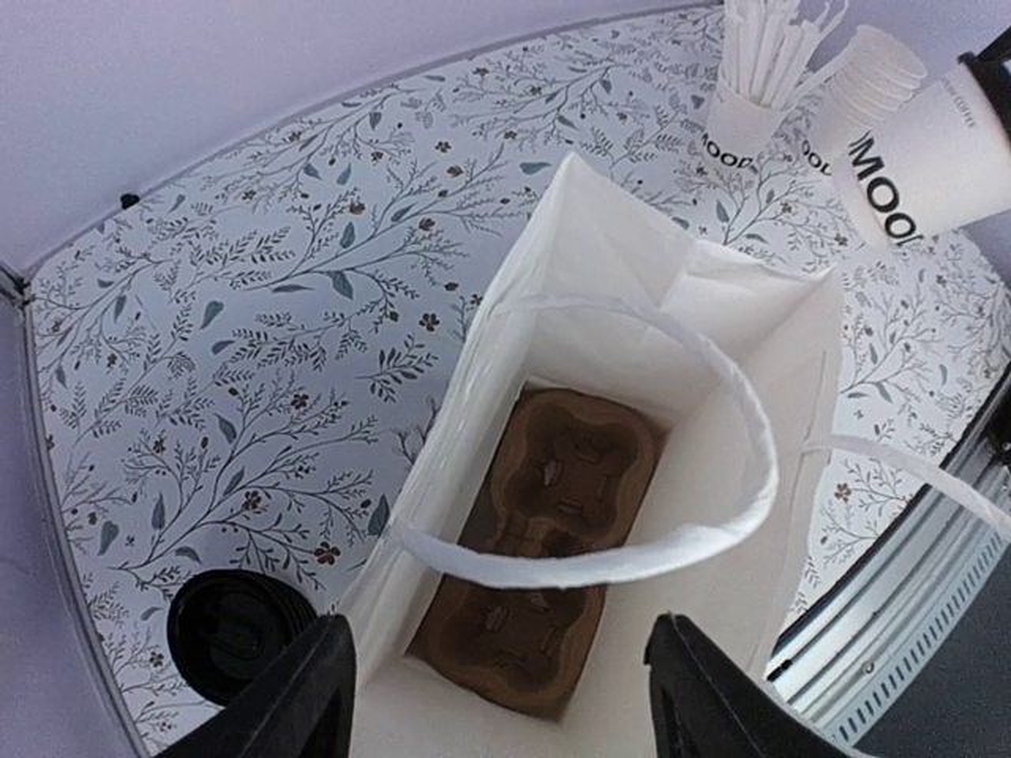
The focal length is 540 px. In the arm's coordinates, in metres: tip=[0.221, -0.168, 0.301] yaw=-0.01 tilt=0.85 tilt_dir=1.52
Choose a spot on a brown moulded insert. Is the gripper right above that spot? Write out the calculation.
Brown moulded insert: pixel (574, 465)
Spot straight below the gripper: (482, 603)
Offset right in the picture: about 0.063 m
Offset up in the picture: about 0.096 m
Picture right, in the arm's axes = (cos(yaw), sin(yaw)) = (cos(-0.01), sin(-0.01)) = (1.000, -0.010)
Picture up, in the arm's axes = (-sin(yaw), cos(yaw)) = (0.010, 1.000)
Move = offset right * picture right + offset up * picture up = 0.063 * (1.000, -0.010) + 0.096 * (0.010, 1.000) = (0.064, 0.095) m
Goal = tip + move = (0.221, -0.168) + (0.064, 0.095) = (0.285, -0.073) m
Length of the move = sqrt(0.064^2 + 0.095^2) = 0.115 m
Lined up (within 0.02 m)? 0.115 >= 0.02, so no
